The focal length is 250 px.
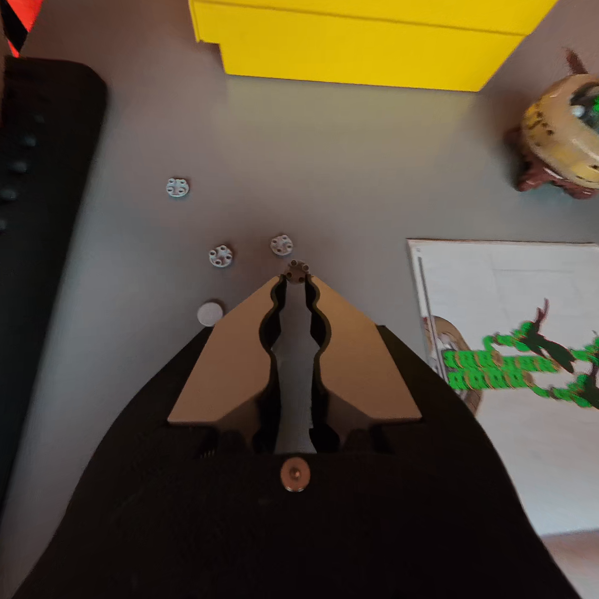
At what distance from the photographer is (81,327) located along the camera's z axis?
0.15 meters

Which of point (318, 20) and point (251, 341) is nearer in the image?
point (251, 341)

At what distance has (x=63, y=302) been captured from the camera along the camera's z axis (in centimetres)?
15.8

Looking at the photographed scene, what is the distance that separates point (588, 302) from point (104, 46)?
0.47 meters

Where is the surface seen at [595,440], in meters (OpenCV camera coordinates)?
(0.193, 0.092, 0.164)

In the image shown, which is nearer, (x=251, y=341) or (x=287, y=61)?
(x=251, y=341)

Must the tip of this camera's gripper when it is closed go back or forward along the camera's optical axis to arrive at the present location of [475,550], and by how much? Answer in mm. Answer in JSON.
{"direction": "back", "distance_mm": 112}

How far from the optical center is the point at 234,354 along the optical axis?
0.08 m

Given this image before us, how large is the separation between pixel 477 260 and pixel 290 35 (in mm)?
242

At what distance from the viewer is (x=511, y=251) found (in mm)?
210

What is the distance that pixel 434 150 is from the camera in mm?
237

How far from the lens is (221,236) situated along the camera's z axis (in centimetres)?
18.5

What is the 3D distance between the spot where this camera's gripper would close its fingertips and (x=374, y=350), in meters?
0.08

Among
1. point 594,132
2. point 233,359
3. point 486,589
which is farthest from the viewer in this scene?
point 594,132

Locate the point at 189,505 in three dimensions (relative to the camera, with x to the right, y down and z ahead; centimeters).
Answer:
(-2.0, 3.8, 4.6)

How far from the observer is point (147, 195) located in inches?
7.41

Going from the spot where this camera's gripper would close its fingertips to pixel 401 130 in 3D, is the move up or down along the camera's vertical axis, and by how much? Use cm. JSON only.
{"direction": "up", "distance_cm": 14.9}

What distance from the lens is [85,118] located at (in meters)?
0.19

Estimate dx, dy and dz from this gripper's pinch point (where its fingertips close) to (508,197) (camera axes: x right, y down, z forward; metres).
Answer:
(0.192, -0.080, 0.076)

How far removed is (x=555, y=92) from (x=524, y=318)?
180mm

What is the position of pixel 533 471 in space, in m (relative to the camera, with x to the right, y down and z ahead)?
(0.143, 0.105, 0.154)

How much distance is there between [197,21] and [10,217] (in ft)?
0.65

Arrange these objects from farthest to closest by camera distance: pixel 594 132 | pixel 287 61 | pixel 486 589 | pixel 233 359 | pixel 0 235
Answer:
1. pixel 287 61
2. pixel 594 132
3. pixel 0 235
4. pixel 233 359
5. pixel 486 589

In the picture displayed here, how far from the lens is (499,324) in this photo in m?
0.19

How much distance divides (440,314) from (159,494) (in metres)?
0.19

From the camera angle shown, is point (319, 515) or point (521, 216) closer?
point (319, 515)

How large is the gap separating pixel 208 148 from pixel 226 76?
89mm
